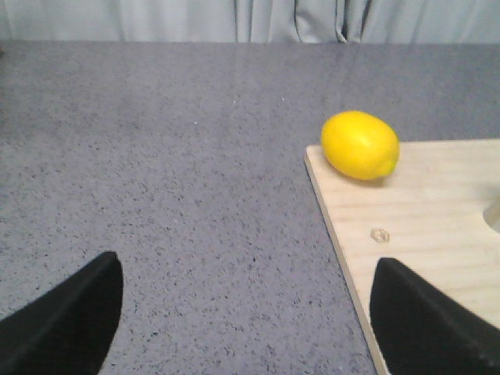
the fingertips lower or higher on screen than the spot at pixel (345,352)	Higher.
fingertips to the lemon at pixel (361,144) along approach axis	26.6 cm.
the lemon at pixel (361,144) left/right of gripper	Right.
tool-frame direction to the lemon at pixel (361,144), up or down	Down.
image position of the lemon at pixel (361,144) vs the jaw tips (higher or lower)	Higher.
